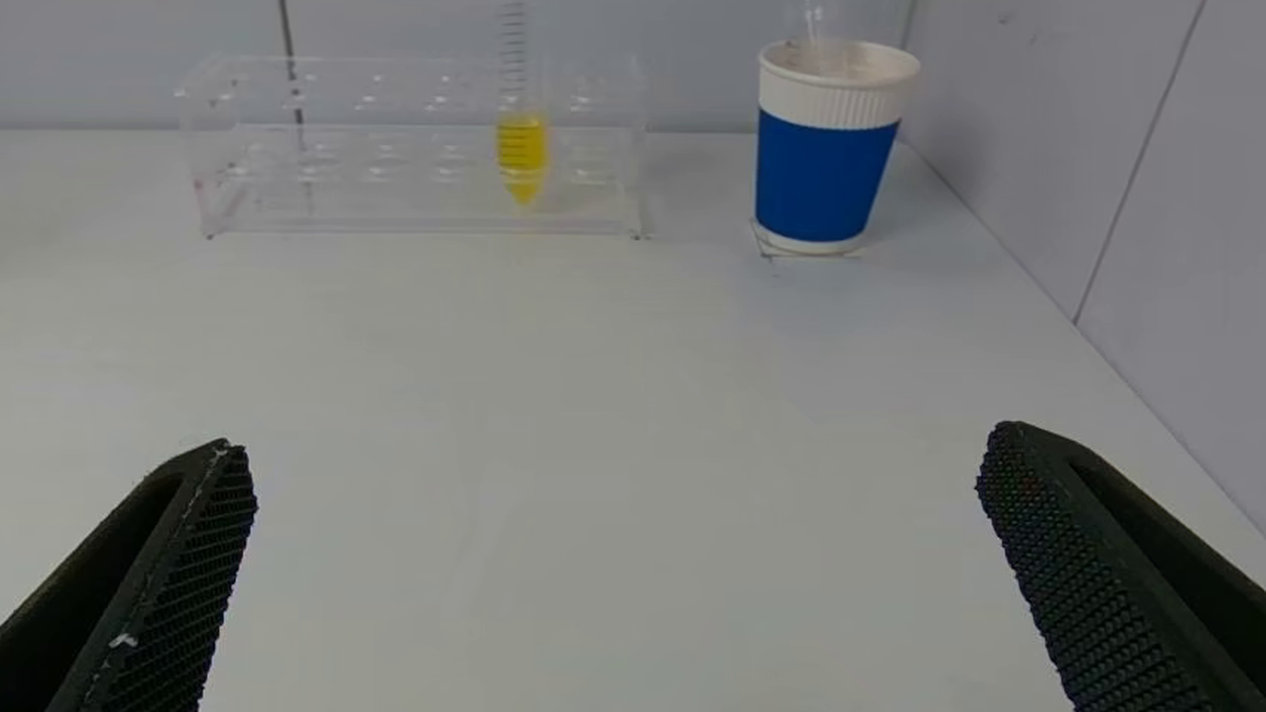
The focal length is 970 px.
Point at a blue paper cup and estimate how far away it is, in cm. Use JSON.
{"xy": [827, 113], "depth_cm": 44.9}
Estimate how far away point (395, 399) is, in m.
0.391
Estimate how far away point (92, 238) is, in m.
0.515
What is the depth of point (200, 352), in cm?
42.0
